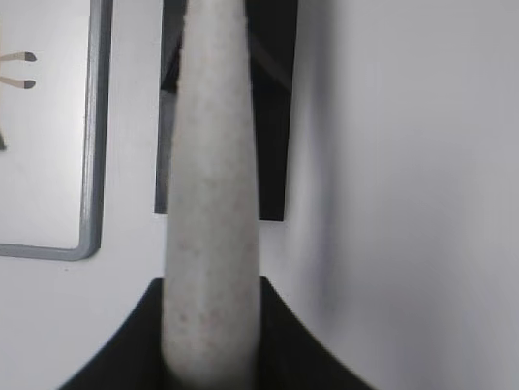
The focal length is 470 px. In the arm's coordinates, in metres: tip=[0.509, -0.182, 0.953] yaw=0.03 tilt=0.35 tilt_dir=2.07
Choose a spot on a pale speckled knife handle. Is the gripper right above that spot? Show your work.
Pale speckled knife handle: pixel (210, 317)
Spot straight below the gripper: (211, 314)
Gap right in the picture ≈ 0.006 m
Gap up in the picture ≈ 0.013 m
Picture right, in the arm's axes = (cos(yaw), sin(yaw)) = (cos(0.03), sin(0.03)) = (1.000, 0.030)
Picture up, in the arm's axes = (-sin(yaw), cos(yaw)) = (-0.030, 1.000)
Move = gap right × picture right + gap up × picture up = 0.006 × (1.000, 0.030) + 0.013 × (-0.030, 1.000) = (0.006, 0.013) m
New position = tip + move = (0.509, -0.182) + (0.006, 0.013) = (0.515, -0.169) m
Distance to move = √(0.006² + 0.013²) = 0.014 m
Lined up (within 0.02 m)? 0.014 < 0.02, so yes
